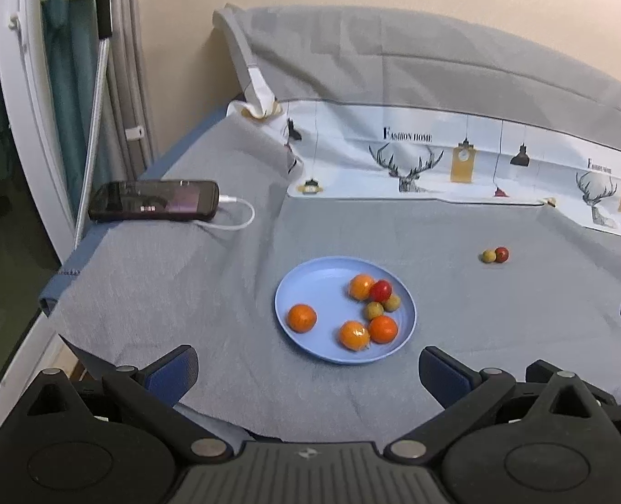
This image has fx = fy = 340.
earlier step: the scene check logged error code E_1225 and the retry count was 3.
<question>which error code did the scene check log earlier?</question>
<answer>error code E_1225</answer>
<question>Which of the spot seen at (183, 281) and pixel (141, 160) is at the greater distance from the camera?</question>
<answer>pixel (141, 160)</answer>
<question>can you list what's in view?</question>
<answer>there's a blue plate with orange, red and greenish round fruits, two more small round fruits on the grey cloth, a dark phone-like device with a white cable, a patterned fabric strip, curtains and a black gripper.</answer>
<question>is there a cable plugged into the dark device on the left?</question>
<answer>yes, a white cable is plugged into it.</answer>
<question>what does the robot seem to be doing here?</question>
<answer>it seems to be sorting or moving small round fruits to or from a dish.</answer>
